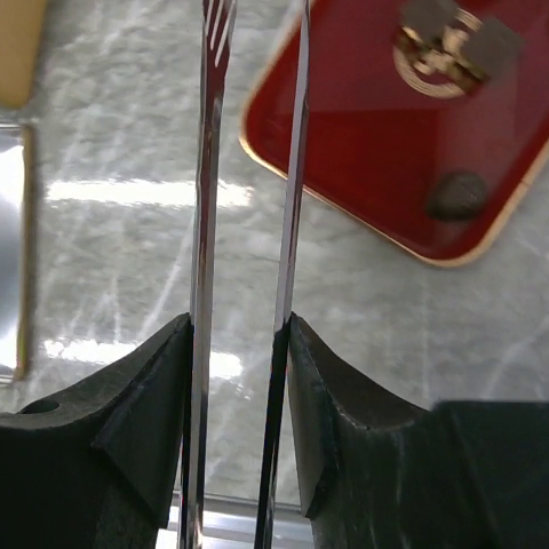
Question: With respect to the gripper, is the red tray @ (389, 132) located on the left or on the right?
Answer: right

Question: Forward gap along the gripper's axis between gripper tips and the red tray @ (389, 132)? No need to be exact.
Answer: about 169 millimeters

